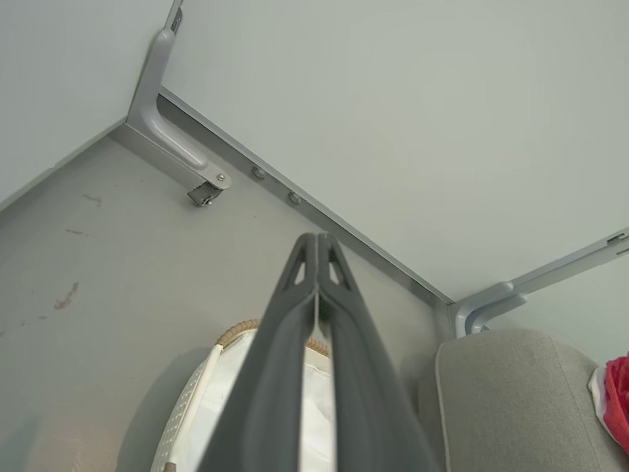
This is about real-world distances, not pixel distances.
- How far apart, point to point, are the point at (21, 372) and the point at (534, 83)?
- 84.2 cm
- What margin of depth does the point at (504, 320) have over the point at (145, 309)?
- 48.2 cm
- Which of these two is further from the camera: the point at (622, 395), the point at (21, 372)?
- The point at (622, 395)
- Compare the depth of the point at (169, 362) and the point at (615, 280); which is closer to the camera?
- The point at (169, 362)
